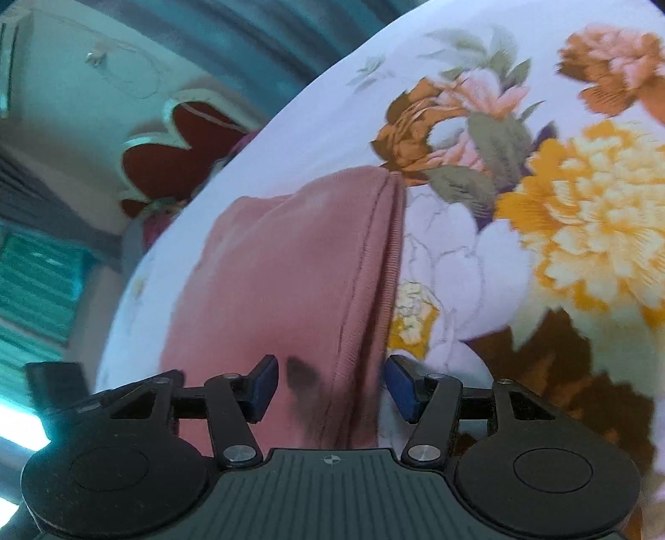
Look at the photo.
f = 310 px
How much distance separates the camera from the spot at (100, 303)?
1831 mm

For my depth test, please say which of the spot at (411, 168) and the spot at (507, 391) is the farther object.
The spot at (411, 168)

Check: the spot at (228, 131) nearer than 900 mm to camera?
No

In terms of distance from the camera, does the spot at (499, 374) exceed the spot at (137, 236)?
No

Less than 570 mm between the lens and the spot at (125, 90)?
No

